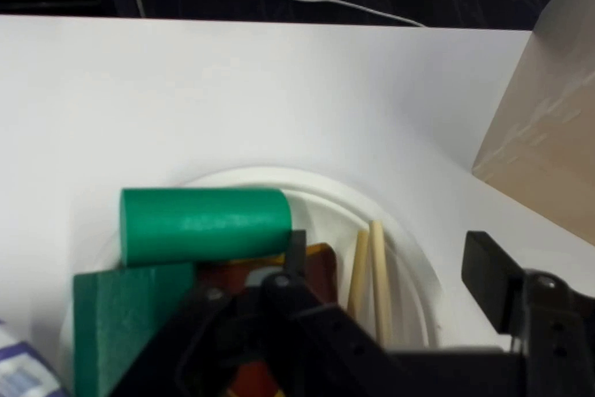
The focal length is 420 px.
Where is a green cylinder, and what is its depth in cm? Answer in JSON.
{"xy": [185, 224], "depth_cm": 14.9}
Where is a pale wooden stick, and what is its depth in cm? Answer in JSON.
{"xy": [362, 243], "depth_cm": 18.9}
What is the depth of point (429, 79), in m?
0.243
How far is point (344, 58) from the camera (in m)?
0.238
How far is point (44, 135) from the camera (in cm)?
19.5
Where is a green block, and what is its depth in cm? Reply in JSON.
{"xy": [128, 298], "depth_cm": 13.6}
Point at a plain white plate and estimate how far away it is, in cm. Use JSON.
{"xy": [333, 211], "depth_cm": 19.8}
